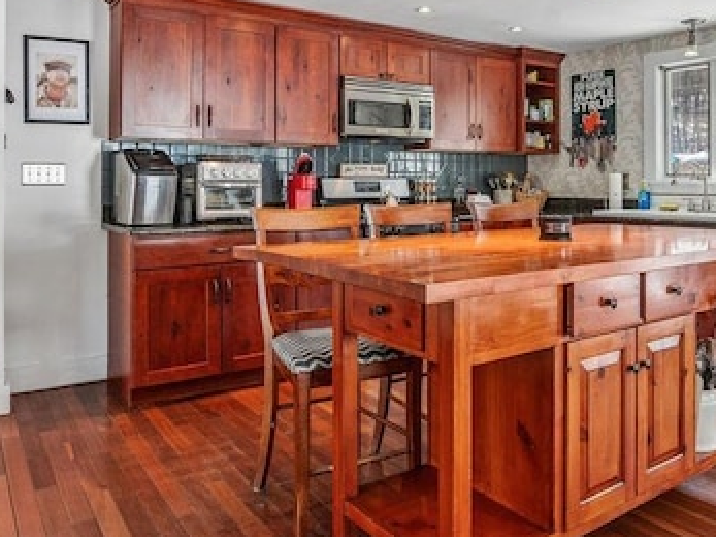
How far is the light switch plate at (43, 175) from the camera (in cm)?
369.5
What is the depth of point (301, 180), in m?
4.328
